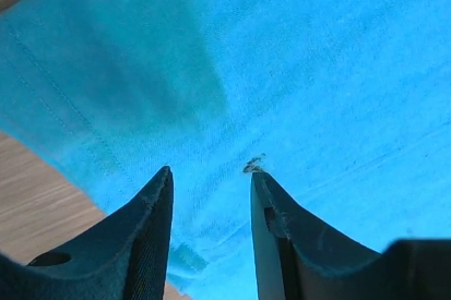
Prompt: How far laterally do the gripper fingers have to travel to be aligned with the turquoise cloth at pixel (347, 28)?
Response: Right: 0.050 m.

Prompt: Robot, how far forward along the gripper's axis is the turquoise cloth at pixel (347, 28) from your fingertips?
Response: 0.047 m.

